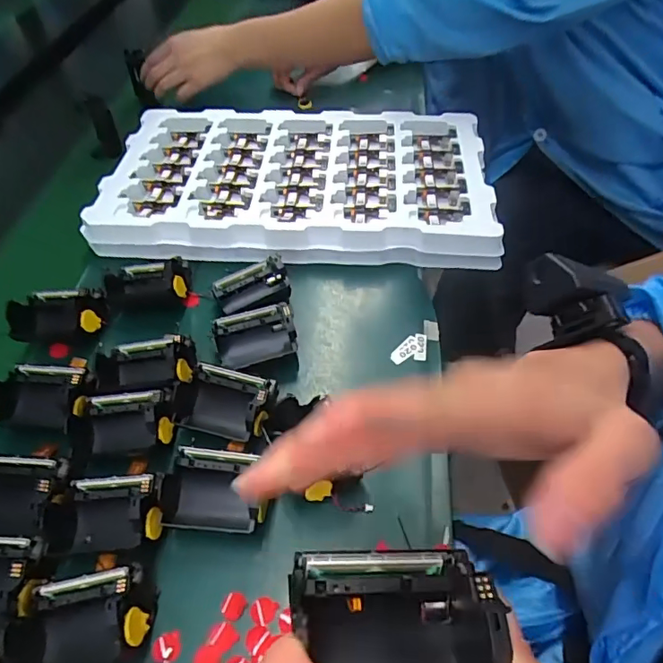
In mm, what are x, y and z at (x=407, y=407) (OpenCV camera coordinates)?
(26, 26, 170)

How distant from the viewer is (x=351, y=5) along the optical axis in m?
0.587

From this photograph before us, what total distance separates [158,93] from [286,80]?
0.631 feet

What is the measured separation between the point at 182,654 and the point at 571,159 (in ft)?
2.608

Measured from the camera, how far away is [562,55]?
0.647 metres

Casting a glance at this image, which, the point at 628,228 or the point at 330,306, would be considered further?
the point at 628,228

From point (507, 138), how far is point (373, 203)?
0.448 m

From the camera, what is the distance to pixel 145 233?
514mm

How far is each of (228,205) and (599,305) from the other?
39.4cm

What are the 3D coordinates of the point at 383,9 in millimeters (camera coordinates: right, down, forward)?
(61, -377, 586)

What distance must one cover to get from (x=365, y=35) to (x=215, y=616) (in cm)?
64.8

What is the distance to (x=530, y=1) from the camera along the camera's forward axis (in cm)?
53.6

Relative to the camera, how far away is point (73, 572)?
0.314 metres

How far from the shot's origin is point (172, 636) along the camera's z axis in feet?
1.010

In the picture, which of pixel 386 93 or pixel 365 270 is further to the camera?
pixel 386 93

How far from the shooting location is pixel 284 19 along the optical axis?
641mm

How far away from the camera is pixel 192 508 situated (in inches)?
13.72

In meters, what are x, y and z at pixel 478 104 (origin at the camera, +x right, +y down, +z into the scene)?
(0.300, -0.463, 1.021)

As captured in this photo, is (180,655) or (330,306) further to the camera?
(330,306)

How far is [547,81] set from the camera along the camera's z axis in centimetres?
69.3

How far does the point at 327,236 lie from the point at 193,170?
0.191m

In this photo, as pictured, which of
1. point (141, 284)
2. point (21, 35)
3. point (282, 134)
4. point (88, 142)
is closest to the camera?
point (141, 284)

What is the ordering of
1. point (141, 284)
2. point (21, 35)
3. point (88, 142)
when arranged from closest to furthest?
1. point (141, 284)
2. point (88, 142)
3. point (21, 35)
